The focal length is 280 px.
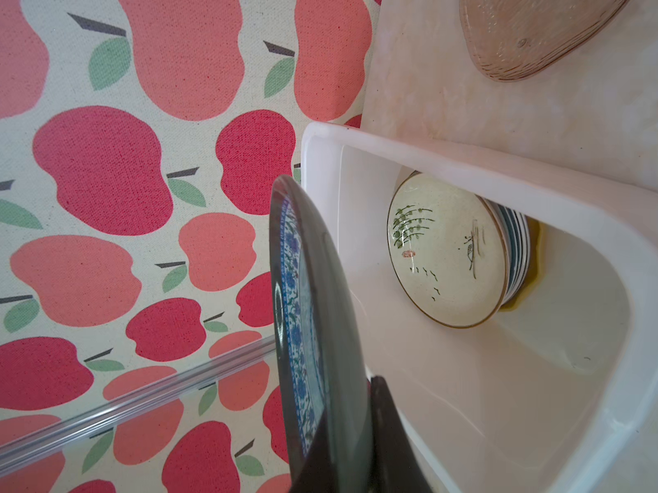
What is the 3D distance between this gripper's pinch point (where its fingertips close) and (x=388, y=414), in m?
0.023

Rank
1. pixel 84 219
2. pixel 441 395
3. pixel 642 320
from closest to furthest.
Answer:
pixel 642 320 < pixel 441 395 < pixel 84 219

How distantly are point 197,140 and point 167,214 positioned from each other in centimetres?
13.1

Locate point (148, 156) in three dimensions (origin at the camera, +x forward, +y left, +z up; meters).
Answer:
(0.427, 0.257, 0.123)

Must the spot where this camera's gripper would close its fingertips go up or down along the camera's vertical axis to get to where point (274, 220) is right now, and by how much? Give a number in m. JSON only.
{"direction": "up", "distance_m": 0.060}

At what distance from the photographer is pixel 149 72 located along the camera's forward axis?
14.55 inches

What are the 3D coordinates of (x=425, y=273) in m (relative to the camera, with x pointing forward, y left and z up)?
(0.379, -0.138, -0.035)

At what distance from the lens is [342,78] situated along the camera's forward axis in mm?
465

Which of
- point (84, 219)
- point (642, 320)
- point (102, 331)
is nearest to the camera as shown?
point (642, 320)

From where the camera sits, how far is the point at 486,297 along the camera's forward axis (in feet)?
0.944

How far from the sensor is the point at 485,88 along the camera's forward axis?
0.289 m

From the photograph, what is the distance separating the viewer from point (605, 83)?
20.0 centimetres

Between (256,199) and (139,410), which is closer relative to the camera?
(256,199)

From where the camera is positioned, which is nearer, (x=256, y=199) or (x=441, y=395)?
(x=441, y=395)

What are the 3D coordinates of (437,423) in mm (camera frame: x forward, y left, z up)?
(254, -102, -154)

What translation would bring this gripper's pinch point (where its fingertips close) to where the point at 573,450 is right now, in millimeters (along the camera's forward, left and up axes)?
(33, -113, -49)

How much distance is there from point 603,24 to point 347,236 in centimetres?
31.7

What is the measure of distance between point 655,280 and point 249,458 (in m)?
0.751

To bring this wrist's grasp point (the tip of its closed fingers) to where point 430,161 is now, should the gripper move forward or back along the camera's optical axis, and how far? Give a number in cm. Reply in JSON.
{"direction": "forward", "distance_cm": 7.0}

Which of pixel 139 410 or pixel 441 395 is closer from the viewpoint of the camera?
pixel 441 395

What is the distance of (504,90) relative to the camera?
0.272 m

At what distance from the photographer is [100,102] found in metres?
0.371

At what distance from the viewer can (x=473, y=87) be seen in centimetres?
30.1

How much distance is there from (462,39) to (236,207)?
0.431m

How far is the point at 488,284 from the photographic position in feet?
0.942

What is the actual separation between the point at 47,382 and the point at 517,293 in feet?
2.621

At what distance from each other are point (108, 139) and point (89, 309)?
0.298m
